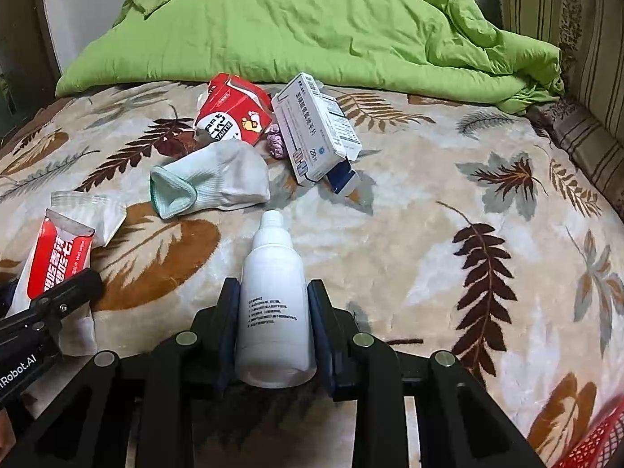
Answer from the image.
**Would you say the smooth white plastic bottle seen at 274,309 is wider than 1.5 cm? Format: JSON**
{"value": true}

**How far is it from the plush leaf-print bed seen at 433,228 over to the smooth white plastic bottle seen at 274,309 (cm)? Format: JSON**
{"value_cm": 16.2}

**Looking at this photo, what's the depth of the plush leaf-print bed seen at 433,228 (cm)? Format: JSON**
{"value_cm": 19.0}

